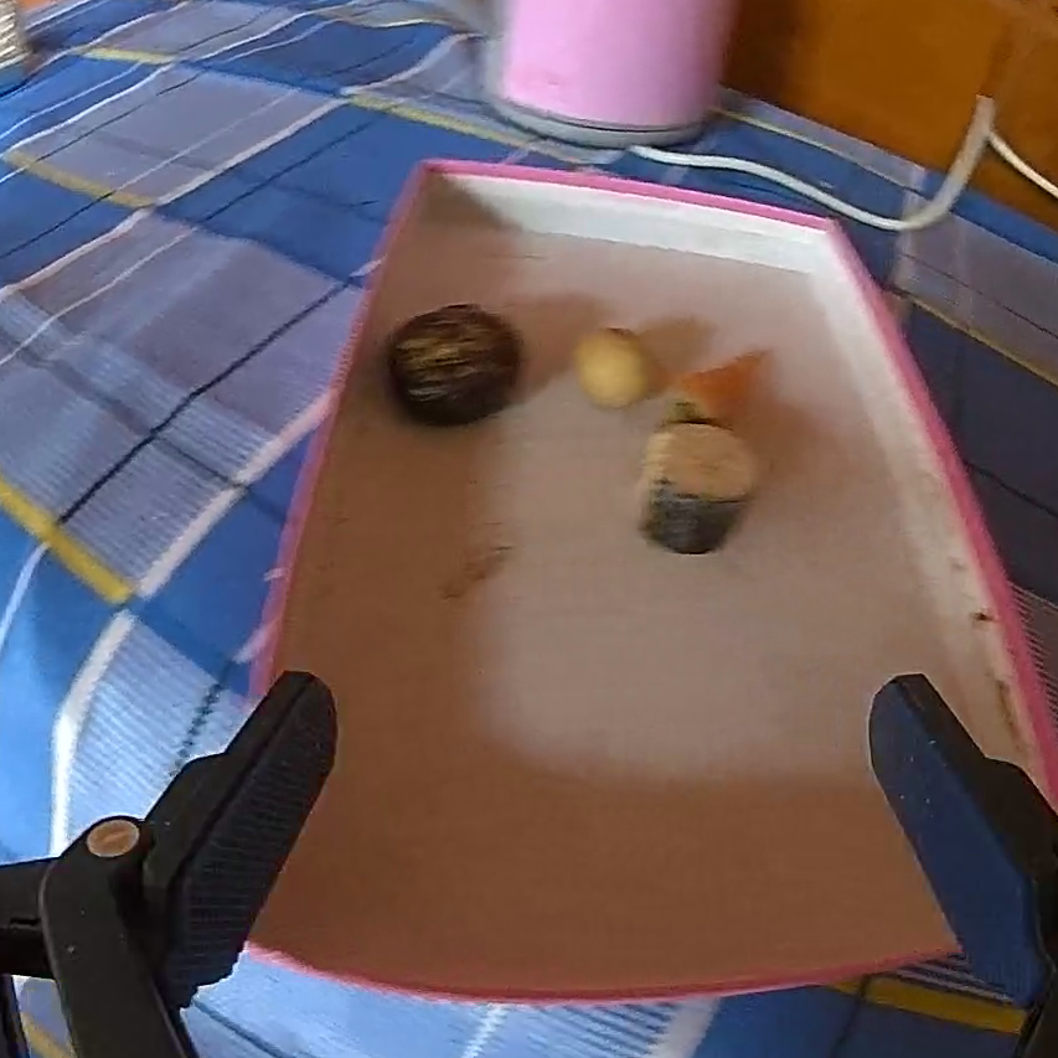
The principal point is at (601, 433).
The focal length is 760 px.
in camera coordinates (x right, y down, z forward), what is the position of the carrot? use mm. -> [38, -27, 243]
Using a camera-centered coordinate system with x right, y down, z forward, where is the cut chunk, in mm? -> [26, 5, 202]
